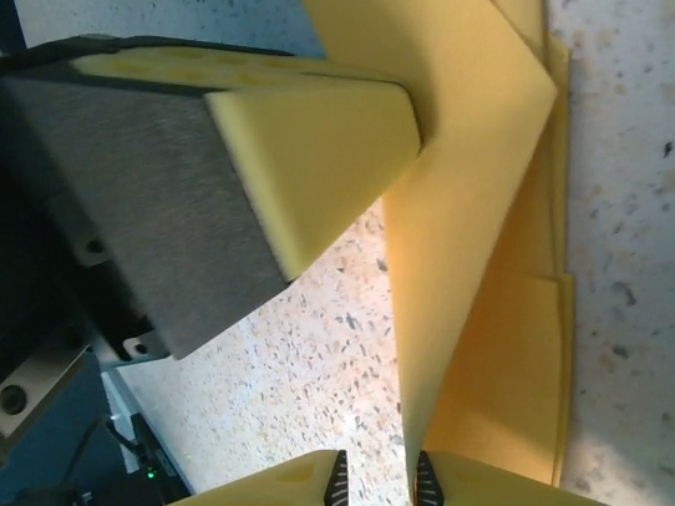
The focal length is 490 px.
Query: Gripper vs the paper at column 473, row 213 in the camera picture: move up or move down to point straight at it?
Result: up
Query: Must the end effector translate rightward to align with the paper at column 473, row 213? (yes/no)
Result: yes
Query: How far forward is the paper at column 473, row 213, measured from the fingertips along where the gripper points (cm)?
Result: 2.6
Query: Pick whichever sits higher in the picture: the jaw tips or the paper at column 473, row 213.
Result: the paper at column 473, row 213
